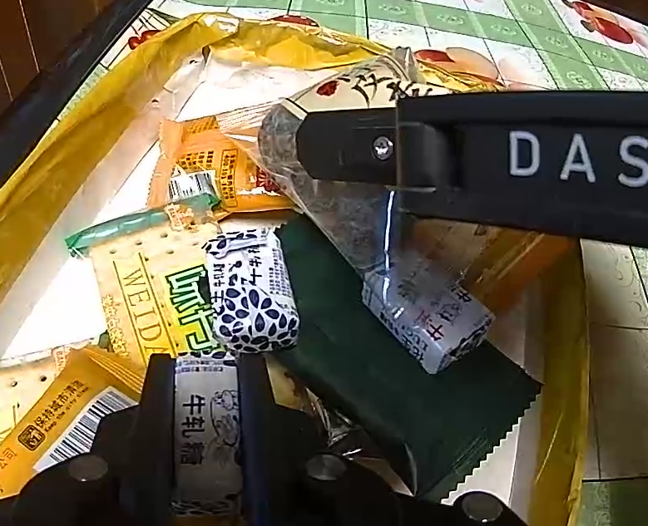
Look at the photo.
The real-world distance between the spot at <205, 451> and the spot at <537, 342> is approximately 5.0 inches.
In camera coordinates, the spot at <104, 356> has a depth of 5.2 inches.
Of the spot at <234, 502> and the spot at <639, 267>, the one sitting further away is the spot at <639, 267>.
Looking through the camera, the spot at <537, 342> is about 6.9 inches away.
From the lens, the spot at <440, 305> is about 5.2 inches away.
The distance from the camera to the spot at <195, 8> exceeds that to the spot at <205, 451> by 9.7 inches.
